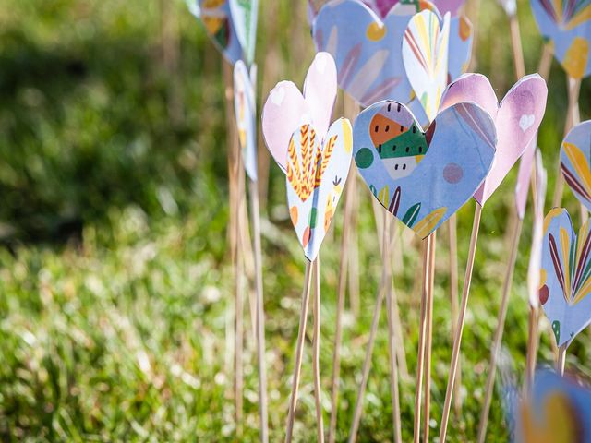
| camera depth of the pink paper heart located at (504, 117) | 71.7 cm |
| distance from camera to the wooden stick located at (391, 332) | 81.3 cm |
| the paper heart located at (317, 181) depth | 71.3 cm |
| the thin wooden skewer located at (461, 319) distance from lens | 73.1 cm |
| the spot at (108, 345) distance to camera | 106.5 cm |
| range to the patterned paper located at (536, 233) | 82.0 cm |
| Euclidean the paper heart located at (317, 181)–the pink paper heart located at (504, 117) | 11.4 cm |
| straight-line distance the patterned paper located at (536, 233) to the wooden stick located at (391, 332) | 11.6 cm |
